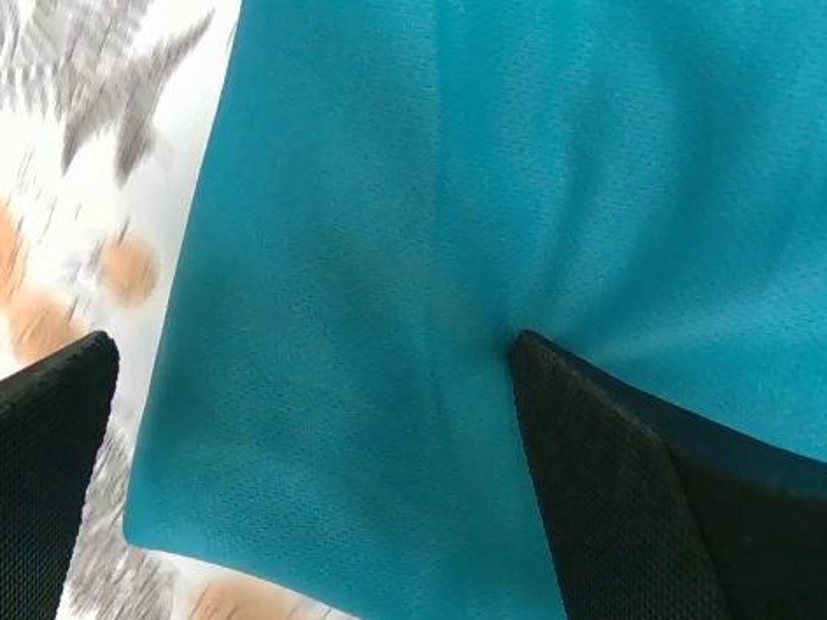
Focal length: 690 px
In this picture, how far from the camera is the teal cloth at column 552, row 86, in centimetres? Just the number. -> 13
Give the horizontal offset in the image from the fingertips to the teal cloth. Measure in centimetres. -> right 5
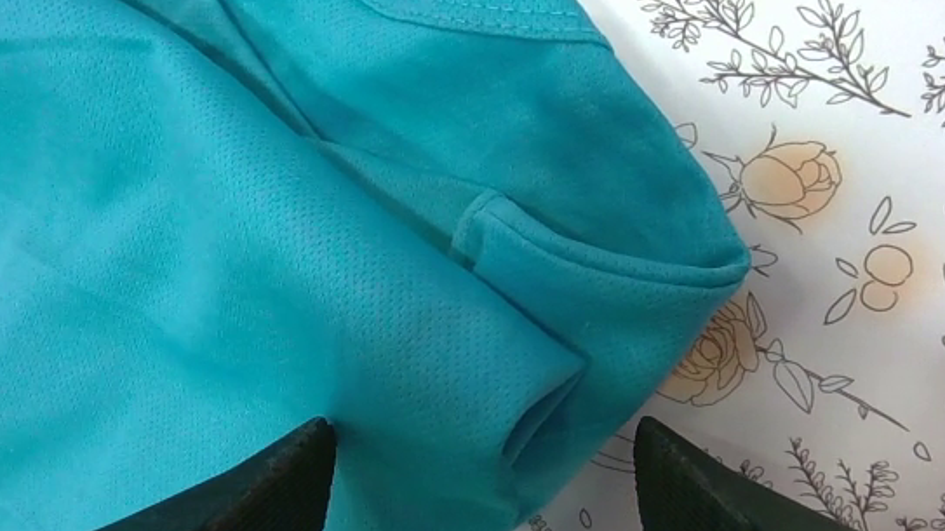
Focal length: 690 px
In this picture, how far from the camera is the teal cloth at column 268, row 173, in centimetres? Just the number. -> 14
Give the horizontal offset in the image from the fingertips to the teal cloth. Measure in centimetres. -> left 4
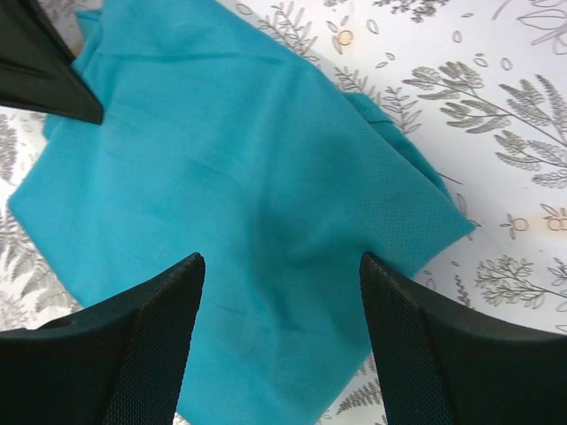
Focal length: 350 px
In this picture, how far from the camera is the teal cloth at column 227, row 154, in centimetres? Just the number. -> 19
Give the horizontal offset in the image from the fingertips to the teal cloth at column 227, row 154. Measure in centimetres. -> left 3
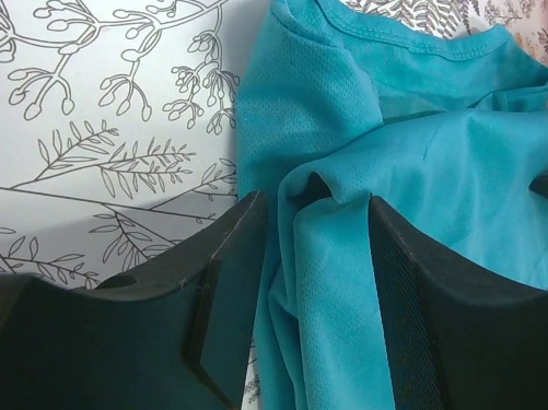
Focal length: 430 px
In this picture, how far from the camera is the teal cloth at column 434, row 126, in centimetres? Just the number. -> 21
Give the horizontal offset in the image from the fingertips to the teal cloth. Measure in centimetres. -> right 6
